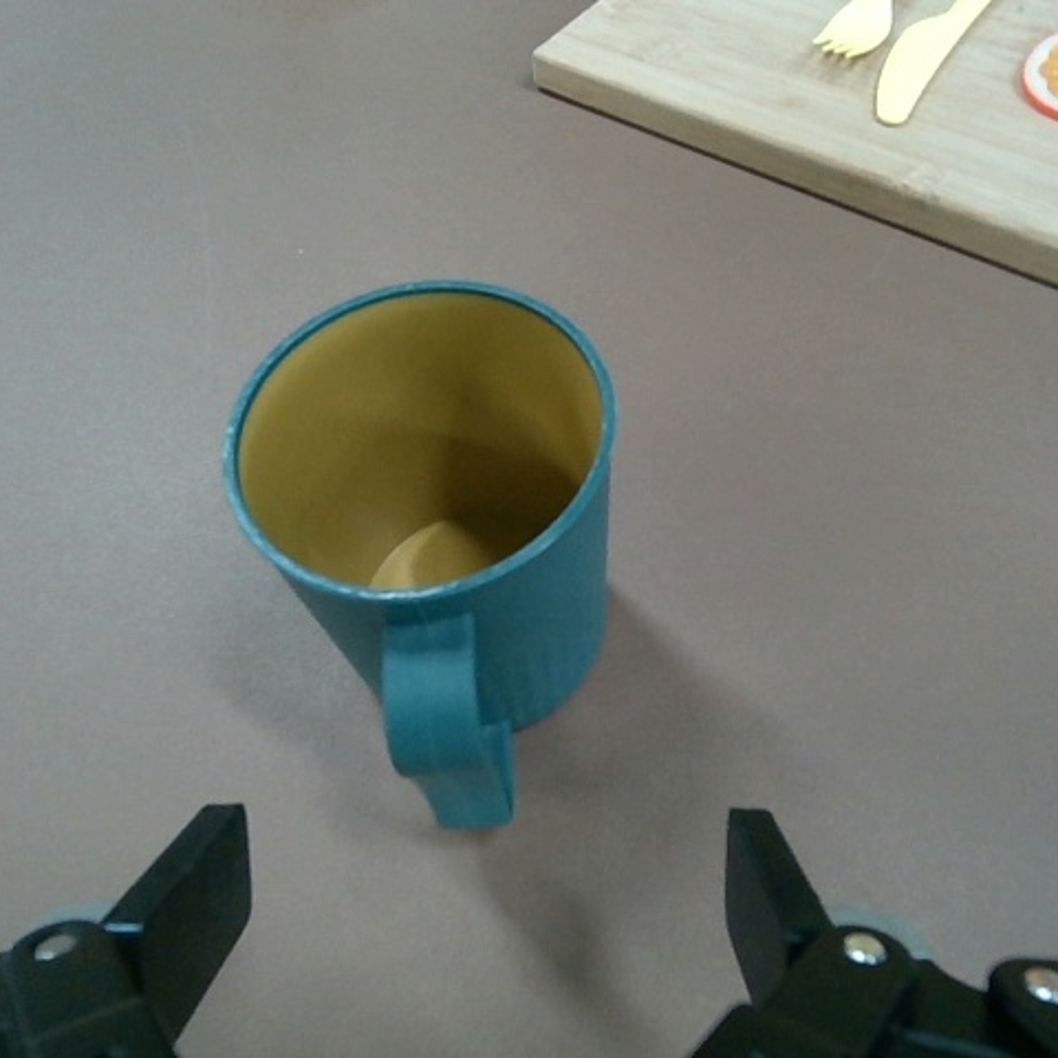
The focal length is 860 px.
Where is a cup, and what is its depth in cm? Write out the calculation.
Position in the image: (417, 441)
Edges: (335, 307), (576, 687)
Apparent size = √((576 − 335)² + (687 − 307)²) = 450 px
Actual size ≈ 11.6 cm
Depth = focal length × actual size ÷ apparent size = 860 × 11.6 ÷ 450 = 22.2 cm
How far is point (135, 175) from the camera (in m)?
0.395
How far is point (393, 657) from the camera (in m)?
0.162
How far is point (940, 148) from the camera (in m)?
0.335
